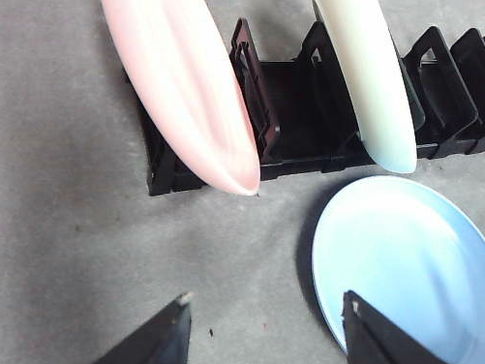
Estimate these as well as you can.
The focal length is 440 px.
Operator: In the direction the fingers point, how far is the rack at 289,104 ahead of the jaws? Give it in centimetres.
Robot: 32.0 cm
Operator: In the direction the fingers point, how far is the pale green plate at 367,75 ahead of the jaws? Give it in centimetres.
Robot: 20.1 cm
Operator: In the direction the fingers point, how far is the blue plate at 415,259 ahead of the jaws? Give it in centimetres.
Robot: 26.6 cm
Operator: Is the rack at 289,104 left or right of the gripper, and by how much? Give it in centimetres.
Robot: 2.0 cm right
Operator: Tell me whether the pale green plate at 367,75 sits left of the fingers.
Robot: No
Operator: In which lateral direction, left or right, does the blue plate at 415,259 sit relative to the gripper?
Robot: Right
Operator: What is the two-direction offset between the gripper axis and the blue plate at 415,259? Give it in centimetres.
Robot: 13.9 cm right, 12.7 cm down
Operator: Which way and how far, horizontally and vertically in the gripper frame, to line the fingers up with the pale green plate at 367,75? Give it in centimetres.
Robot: 6.6 cm right, 4.6 cm up
